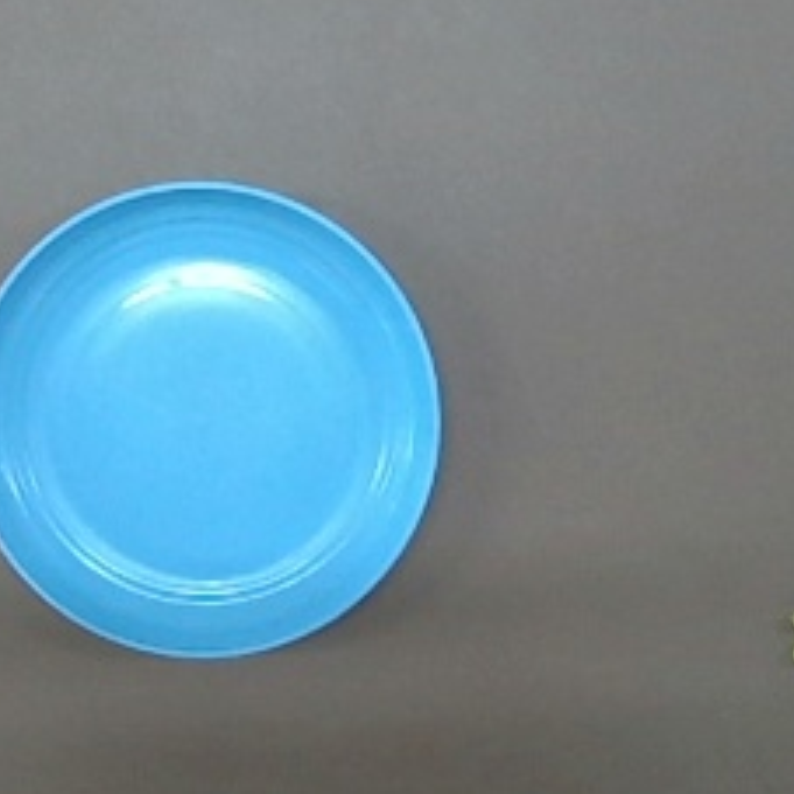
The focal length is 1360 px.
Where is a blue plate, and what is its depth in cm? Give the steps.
Location: (197, 393)
Edges: (201, 183), (201, 655)
Size in the image = 655 - 183 = 472 px
Physical size ≈ 19.6 cm
Distance from the camera = focal length × physical size / size in the image = 1360 × 19.6 / 472 = 56.5 cm
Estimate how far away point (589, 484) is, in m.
0.579
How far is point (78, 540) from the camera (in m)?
0.577
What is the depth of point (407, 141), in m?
0.572
